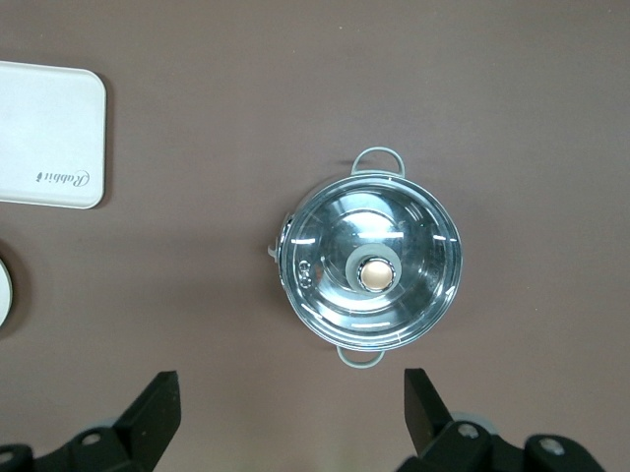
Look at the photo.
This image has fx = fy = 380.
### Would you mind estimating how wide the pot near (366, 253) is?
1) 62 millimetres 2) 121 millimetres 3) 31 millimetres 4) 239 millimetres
4)

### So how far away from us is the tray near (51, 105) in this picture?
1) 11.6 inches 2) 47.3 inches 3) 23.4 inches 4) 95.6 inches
3)

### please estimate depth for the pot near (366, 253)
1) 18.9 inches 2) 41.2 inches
1)

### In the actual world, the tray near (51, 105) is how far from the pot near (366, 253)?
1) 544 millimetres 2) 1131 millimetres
1)

